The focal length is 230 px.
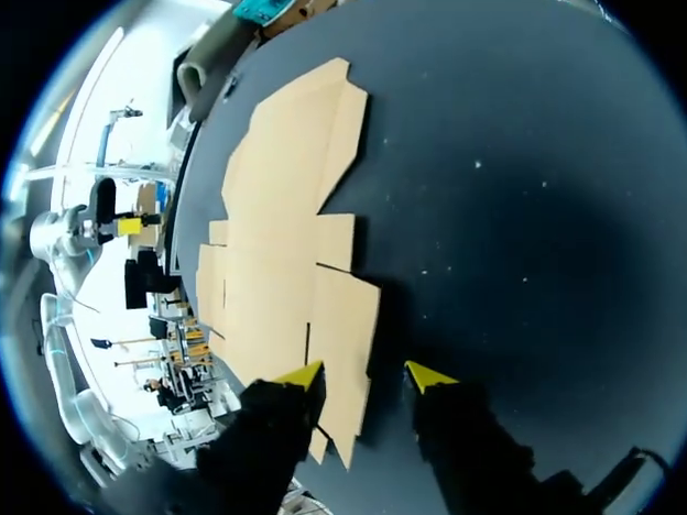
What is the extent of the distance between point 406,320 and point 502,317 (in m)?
0.06

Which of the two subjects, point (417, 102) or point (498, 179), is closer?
point (498, 179)

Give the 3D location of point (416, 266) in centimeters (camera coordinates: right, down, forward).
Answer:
(4.1, 0.5, 12.5)

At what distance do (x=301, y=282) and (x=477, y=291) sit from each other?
0.13 m

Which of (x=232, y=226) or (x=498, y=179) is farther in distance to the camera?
(x=232, y=226)

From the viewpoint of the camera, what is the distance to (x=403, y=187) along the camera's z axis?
133 mm

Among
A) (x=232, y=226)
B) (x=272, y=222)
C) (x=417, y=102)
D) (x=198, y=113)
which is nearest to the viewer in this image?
(x=417, y=102)

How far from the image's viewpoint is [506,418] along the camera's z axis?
7.9cm

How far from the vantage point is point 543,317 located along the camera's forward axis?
7.7 cm

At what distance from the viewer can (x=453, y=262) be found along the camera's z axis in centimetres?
11.1

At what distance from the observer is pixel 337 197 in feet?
0.54

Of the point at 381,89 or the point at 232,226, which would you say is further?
the point at 232,226

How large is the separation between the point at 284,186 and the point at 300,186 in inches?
0.98

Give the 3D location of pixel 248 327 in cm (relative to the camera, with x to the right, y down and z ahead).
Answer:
(-11.5, 8.1, 25.1)

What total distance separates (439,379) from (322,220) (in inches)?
5.28

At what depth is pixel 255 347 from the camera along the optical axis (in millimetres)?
239

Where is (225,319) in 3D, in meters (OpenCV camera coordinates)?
(-0.176, 0.087, 0.299)

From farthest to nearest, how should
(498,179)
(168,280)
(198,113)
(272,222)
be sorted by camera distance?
(168,280), (198,113), (272,222), (498,179)

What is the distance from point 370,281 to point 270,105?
11.15 inches

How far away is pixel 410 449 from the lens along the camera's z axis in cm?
11.4

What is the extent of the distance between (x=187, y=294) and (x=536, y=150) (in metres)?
0.68

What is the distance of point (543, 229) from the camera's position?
80 millimetres

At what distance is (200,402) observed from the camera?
3.28 m
